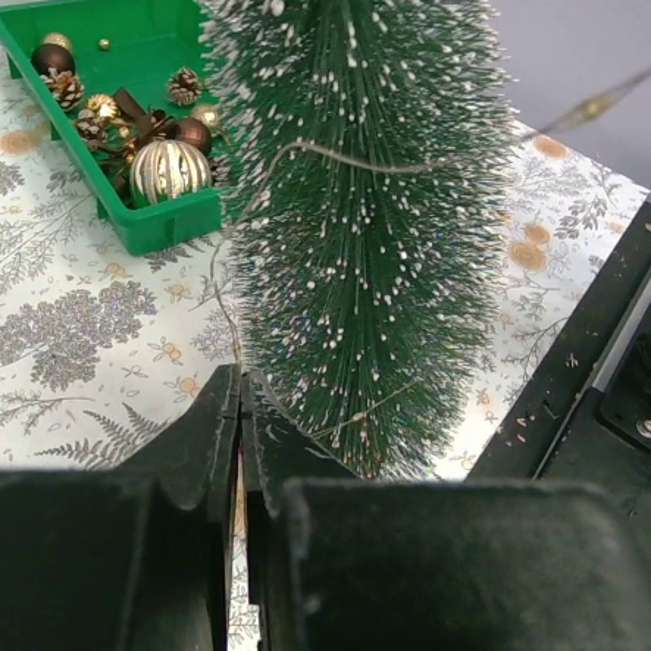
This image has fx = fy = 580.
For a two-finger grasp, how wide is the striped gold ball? 6.7 centimeters
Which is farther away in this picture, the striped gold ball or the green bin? the green bin
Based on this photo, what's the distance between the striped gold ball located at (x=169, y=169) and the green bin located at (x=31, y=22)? 32.2 centimeters
